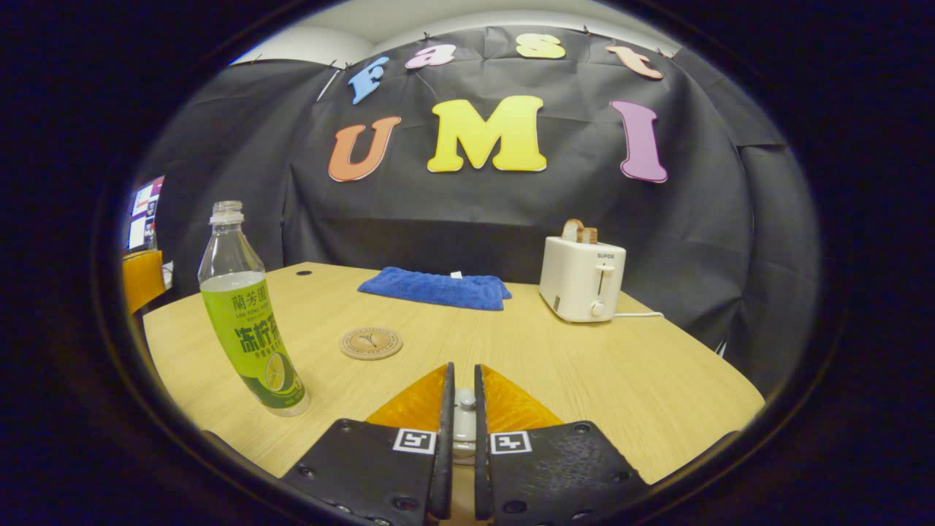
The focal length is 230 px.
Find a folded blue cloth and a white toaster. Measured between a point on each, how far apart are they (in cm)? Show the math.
Folded blue cloth: pixel (436, 288), depth ≈ 52.3 cm
White toaster: pixel (582, 279), depth ≈ 36.7 cm
Gap across the image ≈ 27.1 cm
Depth gap = 52.3 - 36.7 = 15.6 cm
Total distance = sqrt(gap across the image^2 + depth gap^2) = sqrt(27.1^2 + 15.6^2) = 31.3 cm
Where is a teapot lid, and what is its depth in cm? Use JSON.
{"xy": [464, 400], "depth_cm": 9.6}
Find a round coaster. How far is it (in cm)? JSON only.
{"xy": [370, 342], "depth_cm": 28.0}
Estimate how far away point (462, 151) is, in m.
0.596
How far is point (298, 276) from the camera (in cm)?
57.0
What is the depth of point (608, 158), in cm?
46.6
